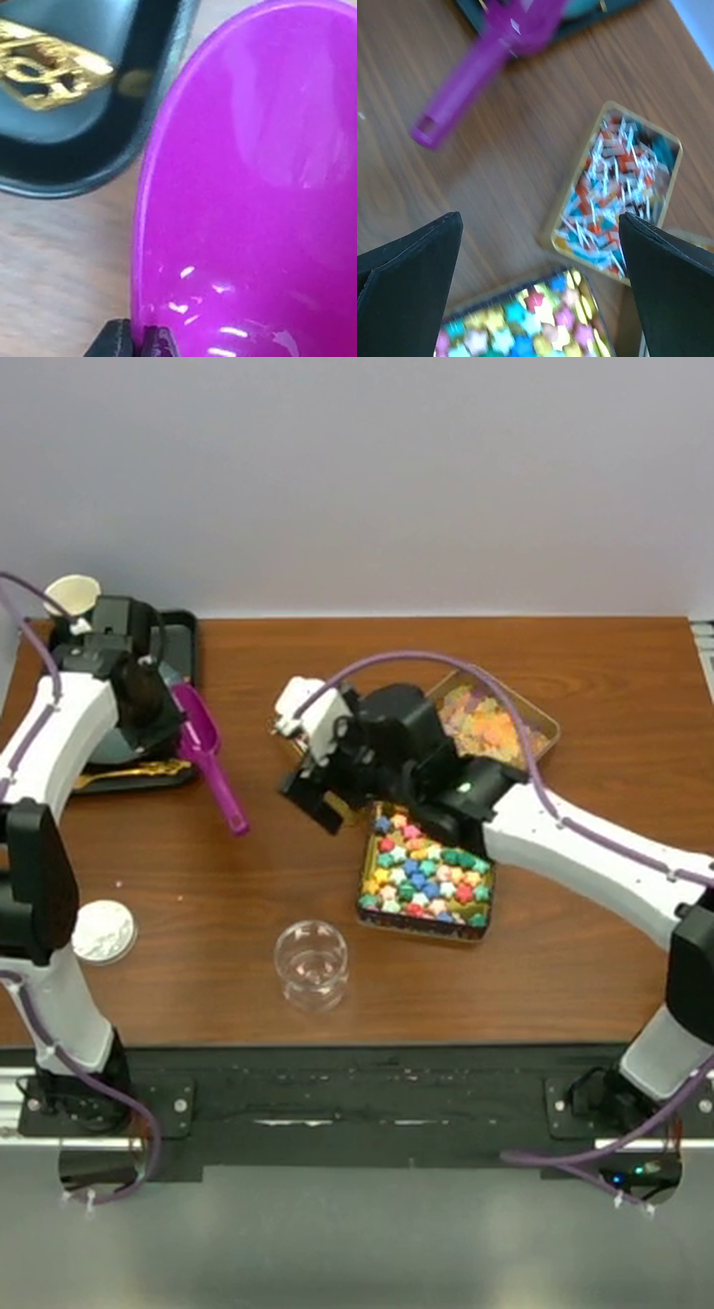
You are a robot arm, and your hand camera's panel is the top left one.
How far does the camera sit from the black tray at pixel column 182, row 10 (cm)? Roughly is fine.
22 cm
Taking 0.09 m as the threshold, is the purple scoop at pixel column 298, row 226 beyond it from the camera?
yes
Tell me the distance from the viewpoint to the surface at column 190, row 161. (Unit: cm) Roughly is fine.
14 cm
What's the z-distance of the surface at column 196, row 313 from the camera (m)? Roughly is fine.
0.16 m
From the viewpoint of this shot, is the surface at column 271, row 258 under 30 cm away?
yes
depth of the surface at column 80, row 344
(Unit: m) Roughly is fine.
0.27 m
